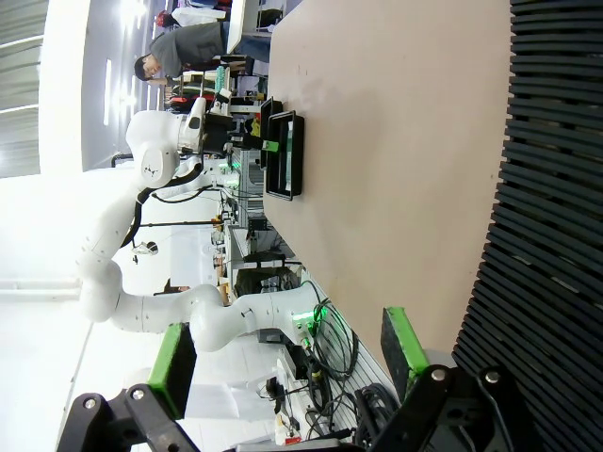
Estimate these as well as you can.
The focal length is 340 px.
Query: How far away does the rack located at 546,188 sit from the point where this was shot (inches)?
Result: about 7.1 inches
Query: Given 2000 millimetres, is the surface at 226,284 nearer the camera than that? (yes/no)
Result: no
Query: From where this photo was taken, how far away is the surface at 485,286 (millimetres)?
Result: about 239 millimetres
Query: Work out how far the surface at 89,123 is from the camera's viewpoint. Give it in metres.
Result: about 3.692 metres
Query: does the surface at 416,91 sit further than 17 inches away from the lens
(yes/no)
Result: no
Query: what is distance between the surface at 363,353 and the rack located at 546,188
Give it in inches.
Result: about 27.3 inches
